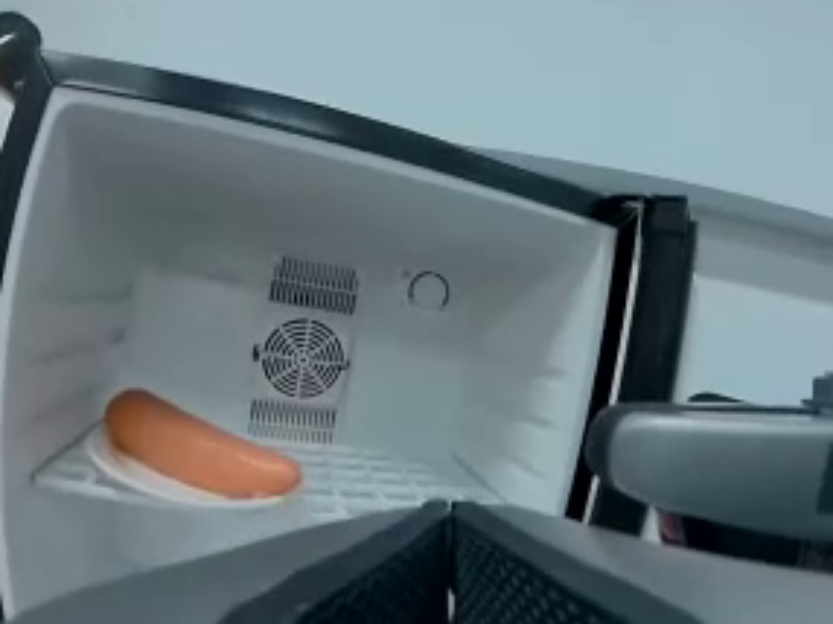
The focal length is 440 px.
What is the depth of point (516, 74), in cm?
92.8
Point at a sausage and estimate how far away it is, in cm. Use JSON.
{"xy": [144, 424], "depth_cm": 27.8}
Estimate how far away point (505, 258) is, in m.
0.393
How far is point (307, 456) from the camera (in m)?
0.413
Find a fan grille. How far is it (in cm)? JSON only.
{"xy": [301, 357], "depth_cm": 43.9}
